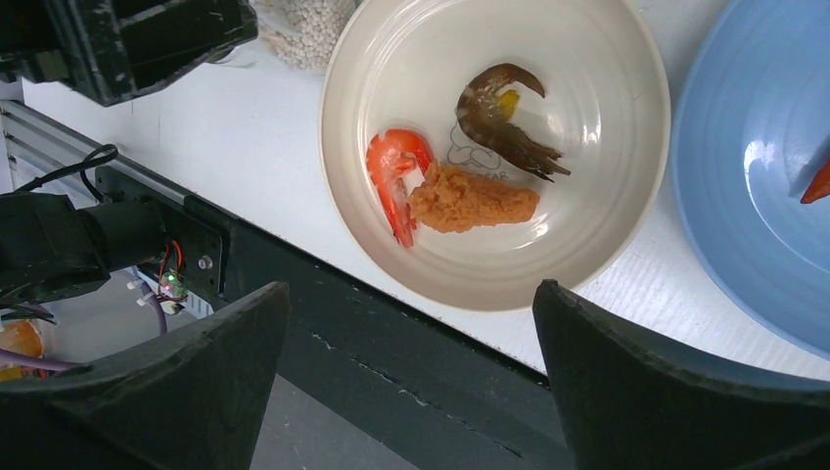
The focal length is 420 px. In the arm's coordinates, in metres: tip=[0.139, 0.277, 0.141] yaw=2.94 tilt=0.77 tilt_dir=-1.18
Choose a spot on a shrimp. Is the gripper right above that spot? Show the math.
Shrimp: pixel (485, 110)
Going straight down, the gripper lands at: (503, 227)
Offset right in the image ~ -0.016 m
Offset up in the image ~ 0.064 m
Image right, in the arm's axes = (cos(yaw), sin(yaw)) = (cos(2.94), sin(2.94)) = (-0.980, 0.200)
Image up, in the arm's axes = (-sin(yaw), cos(yaw)) = (-0.200, -0.980)
Move = offset right * image right + offset up * image up = -0.016 * (-0.980, 0.200) + 0.064 * (-0.200, -0.980) = (0.003, -0.066) m
New position = tip + move = (0.139, 0.277) + (0.003, -0.066) = (0.142, 0.211) m
Length of the move = sqrt(0.003**2 + (-0.066)**2) = 0.066 m
Lined up (within 0.02 m)? 0.066 >= 0.02, so no
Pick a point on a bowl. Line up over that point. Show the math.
Bowl: pixel (416, 46)
Going straight down, the gripper lands at: (503, 227)
Offset right in the image ~ -0.061 m
Offset up in the image ~ 0.101 m
Image right, in the arm's axes = (cos(yaw), sin(yaw)) = (cos(2.94), sin(2.94)) = (-0.980, 0.200)
Image up, in the arm's axes = (-sin(yaw), cos(yaw)) = (-0.200, -0.980)
Move = offset right * image right + offset up * image up = -0.061 * (-0.980, 0.200) + 0.101 * (-0.200, -0.980) = (0.040, -0.111) m
New position = tip + move = (0.139, 0.277) + (0.040, -0.111) = (0.179, 0.166) m
Length of the move = sqrt(0.040**2 + (-0.111)**2) = 0.118 m
Lined up already (within 0.02 m)? 0.118 >= 0.02, so no
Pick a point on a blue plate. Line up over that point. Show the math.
Blue plate: pixel (751, 134)
Going straight down, the gripper lands at: (503, 227)
Offset right in the image ~ 0.109 m
Offset up in the image ~ 0.052 m
Image right, in the arm's axes = (cos(yaw), sin(yaw)) = (cos(2.94), sin(2.94)) = (-0.980, 0.200)
Image up, in the arm's axes = (-sin(yaw), cos(yaw)) = (-0.200, -0.980)
Move = offset right * image right + offset up * image up = 0.109 * (-0.980, 0.200) + 0.052 * (-0.200, -0.980) = (-0.117, -0.029) m
New position = tip + move = (0.139, 0.277) + (-0.117, -0.029) = (0.022, 0.248) m
Length of the move = sqrt((-0.117)**2 + (-0.029)**2) = 0.121 m
Lined up already (within 0.02 m)? 0.121 >= 0.02, so no
